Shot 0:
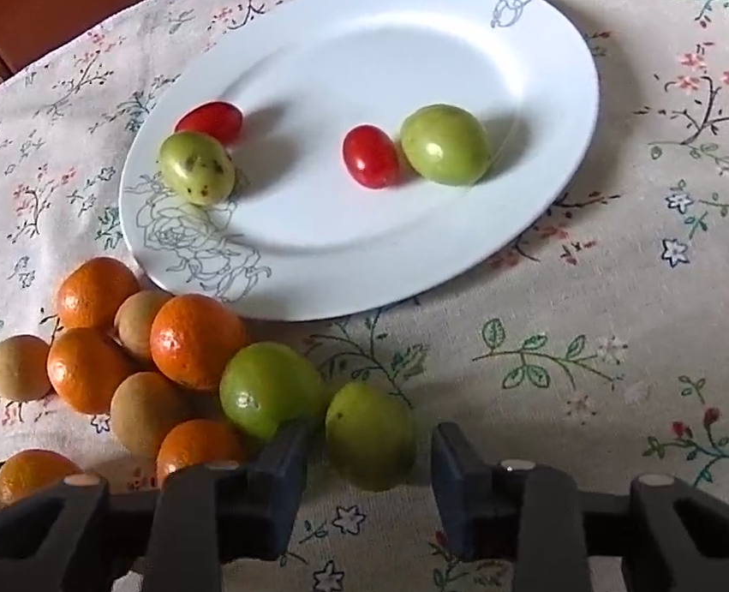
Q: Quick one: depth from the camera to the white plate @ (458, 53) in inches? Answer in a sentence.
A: The white plate @ (458, 53) sits about 10.5 inches away.
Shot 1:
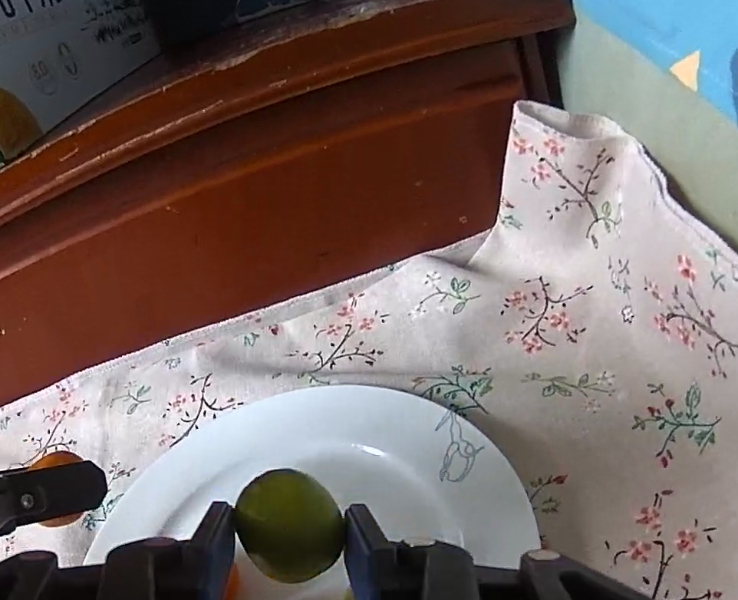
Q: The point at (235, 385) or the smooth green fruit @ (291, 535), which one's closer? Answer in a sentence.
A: The smooth green fruit @ (291, 535) is the nearer one.
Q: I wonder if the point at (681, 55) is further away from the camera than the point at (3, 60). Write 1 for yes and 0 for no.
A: 0
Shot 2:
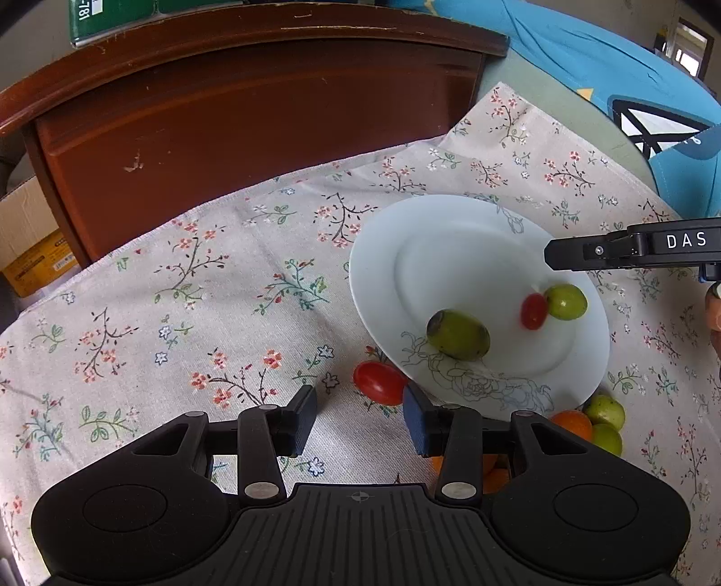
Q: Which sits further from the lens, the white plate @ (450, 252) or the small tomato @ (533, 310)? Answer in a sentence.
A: That would be the white plate.
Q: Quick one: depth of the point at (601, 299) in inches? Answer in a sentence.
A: It's 9.7 inches away.
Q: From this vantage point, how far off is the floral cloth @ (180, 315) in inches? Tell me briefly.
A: 7.7 inches.
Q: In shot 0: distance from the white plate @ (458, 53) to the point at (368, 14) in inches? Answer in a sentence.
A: That's roughly 2.4 inches.
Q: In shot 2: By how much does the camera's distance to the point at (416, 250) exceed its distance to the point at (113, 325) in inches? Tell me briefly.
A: 2.5 inches behind.
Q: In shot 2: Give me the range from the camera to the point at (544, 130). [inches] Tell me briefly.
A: About 11.8 inches from the camera.
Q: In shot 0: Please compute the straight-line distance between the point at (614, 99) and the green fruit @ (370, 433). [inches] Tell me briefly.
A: ~6.8 inches
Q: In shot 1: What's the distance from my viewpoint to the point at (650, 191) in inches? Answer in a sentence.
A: I'd estimate 9.0 inches.
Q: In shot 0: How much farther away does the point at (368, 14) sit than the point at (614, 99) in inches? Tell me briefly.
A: 2.5 inches more distance.
